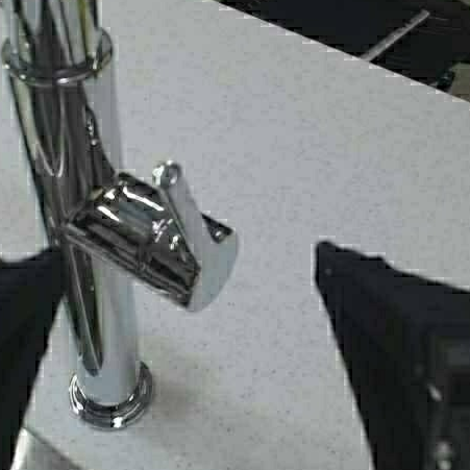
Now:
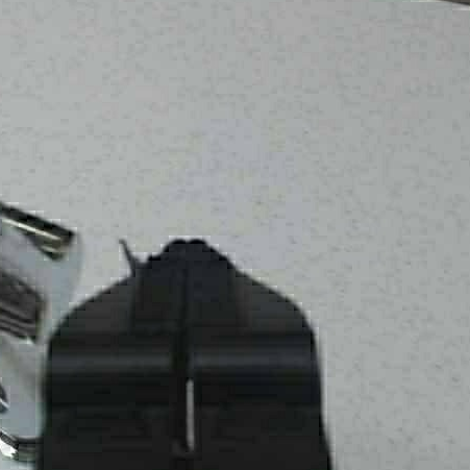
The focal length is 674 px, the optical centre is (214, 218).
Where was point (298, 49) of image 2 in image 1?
[372, 126]
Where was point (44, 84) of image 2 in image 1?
[148, 111]
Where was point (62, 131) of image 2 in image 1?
[158, 154]
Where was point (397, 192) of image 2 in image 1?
[439, 263]
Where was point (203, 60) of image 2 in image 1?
[288, 119]
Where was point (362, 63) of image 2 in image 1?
[425, 148]
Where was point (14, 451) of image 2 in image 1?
[84, 410]
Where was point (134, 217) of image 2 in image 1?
hidden
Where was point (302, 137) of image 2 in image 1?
[365, 200]
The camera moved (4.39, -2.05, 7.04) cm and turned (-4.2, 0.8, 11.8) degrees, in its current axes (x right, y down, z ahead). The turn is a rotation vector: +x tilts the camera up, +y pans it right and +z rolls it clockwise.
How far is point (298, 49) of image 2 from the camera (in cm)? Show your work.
Same point in image 1: (372, 126)
Lens distortion: small
Corrected for the turn = (372, 126) rotated by (4.2, -0.8, -11.8) degrees = (337, 46)
Parallax in x = 337 - 298 = 39 px
Pixels from centre = 337 - 214 = 123 px
Depth = (focal length · move right - pixels from centre · move ahead) / parallax = (674 · 4.39 - 123 · 7.04) / 39 = (2958.86 - 865.92) / 39 = 2092.94 / 39 = 53.7 cm
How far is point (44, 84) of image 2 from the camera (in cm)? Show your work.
Same point in image 1: (148, 111)
Lens distortion: small
Corrected for the turn = (148, 111) rotated by (4.2, -0.8, -11.8) degrees = (112, 77)
Parallax in x = 112 - 44 = 68 px
Pixels from centre = 112 - 214 = -102 px
Depth = (focal length · move right - pixels from centre · move ahead) / parallax = (674 · 4.39 - (-102) · 7.04) / 68 = (2958.86 - (-718.08)) / 68 = 3676.94 / 68 = 54.1 cm
